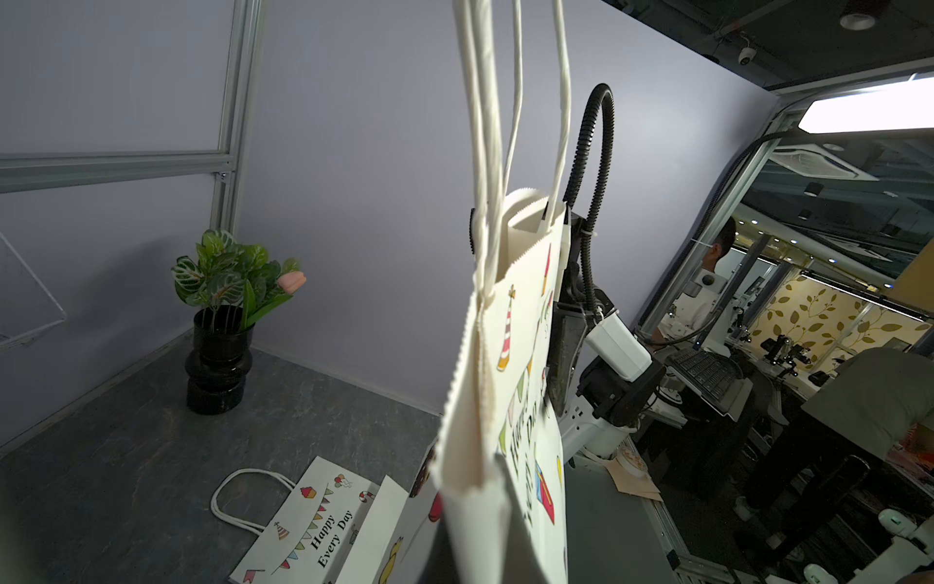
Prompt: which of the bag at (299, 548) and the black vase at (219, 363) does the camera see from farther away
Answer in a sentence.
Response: That would be the black vase.

